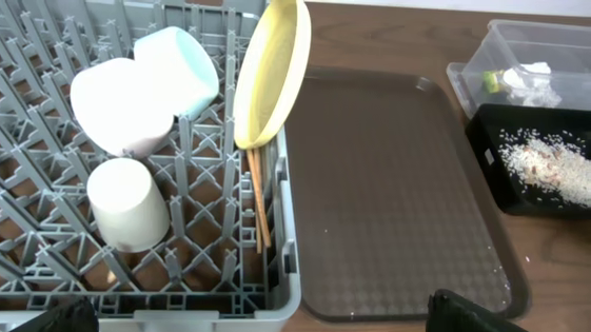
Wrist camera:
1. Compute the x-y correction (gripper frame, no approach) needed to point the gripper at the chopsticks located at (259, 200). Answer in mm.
Move the gripper 3 mm to the right and 120 mm down.
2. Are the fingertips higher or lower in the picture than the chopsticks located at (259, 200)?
In the picture, the fingertips appear lower than the chopsticks located at (259, 200).
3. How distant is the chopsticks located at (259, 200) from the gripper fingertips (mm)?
Estimated at 316 mm.
